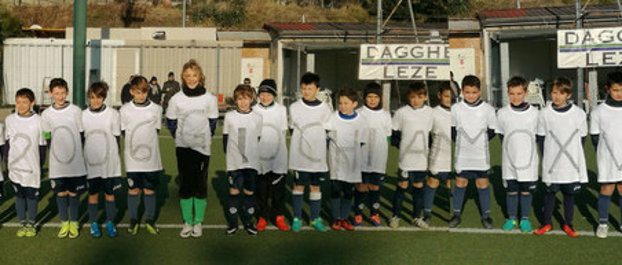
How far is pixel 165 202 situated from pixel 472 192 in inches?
163

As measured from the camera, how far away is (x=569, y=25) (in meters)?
23.7

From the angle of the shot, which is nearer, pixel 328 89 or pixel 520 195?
pixel 520 195

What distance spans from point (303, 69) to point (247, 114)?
19.9 meters

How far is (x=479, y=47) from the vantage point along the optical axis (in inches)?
1052

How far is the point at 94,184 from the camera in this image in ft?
23.2

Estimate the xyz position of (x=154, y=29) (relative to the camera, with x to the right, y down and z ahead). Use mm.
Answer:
(-6606, -4363, 28622)

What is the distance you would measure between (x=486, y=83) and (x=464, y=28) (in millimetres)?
5187

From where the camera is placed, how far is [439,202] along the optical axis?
29.2ft

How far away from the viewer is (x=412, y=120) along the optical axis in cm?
756

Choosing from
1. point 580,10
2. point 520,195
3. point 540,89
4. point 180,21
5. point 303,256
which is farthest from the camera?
point 180,21

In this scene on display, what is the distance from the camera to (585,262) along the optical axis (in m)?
6.09

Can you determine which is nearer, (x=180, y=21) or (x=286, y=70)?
(x=286, y=70)

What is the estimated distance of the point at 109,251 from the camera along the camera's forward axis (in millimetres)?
6384

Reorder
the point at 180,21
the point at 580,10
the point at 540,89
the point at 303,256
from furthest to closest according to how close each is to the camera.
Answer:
1. the point at 180,21
2. the point at 540,89
3. the point at 580,10
4. the point at 303,256

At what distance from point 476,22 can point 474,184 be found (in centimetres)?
1822

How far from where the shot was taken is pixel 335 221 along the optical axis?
7.42 metres

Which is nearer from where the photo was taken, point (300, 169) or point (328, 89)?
point (300, 169)

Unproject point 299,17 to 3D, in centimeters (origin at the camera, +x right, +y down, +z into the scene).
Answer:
(-75, -741, 4363)

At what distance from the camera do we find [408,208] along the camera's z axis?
28.2 ft

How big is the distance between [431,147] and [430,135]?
143 mm

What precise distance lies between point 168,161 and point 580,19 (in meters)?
13.2

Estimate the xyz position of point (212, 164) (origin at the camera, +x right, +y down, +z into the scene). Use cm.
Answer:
(-176, 56, 1224)
